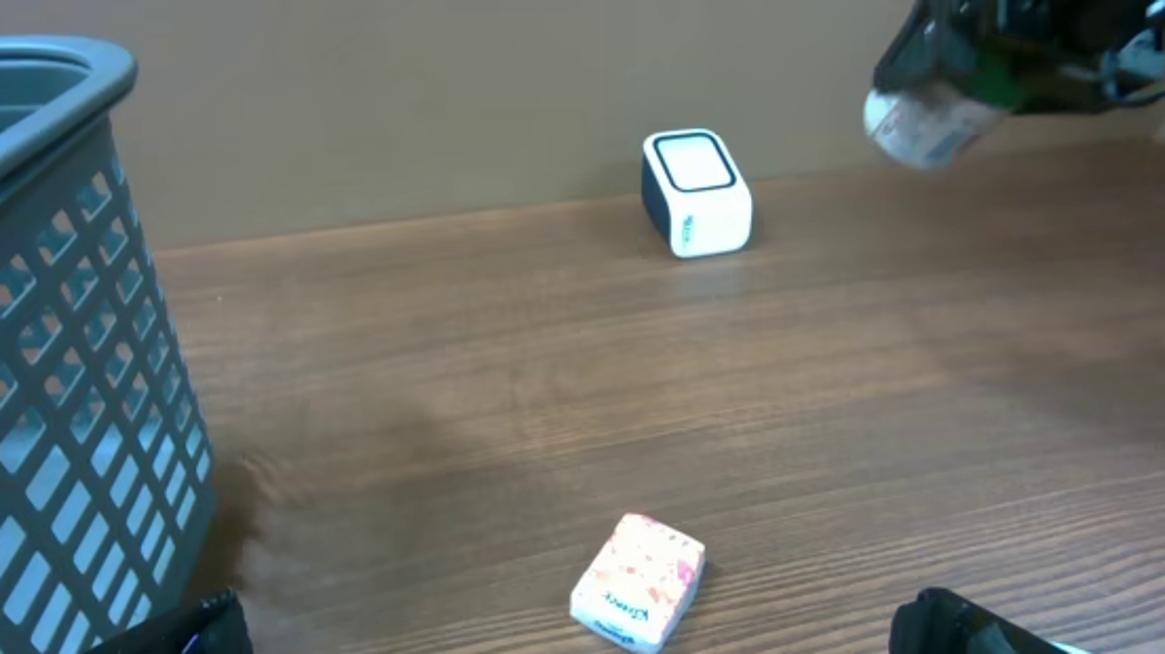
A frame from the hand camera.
Question: Could you tell me the width of the pink-and-white box?
Answer: ~60 mm

Question: Range to the basket?
Answer: ~277 mm

Question: dist the pink-and-white box at (634,591) to the basket at (58,441)?
Answer: ~288 mm

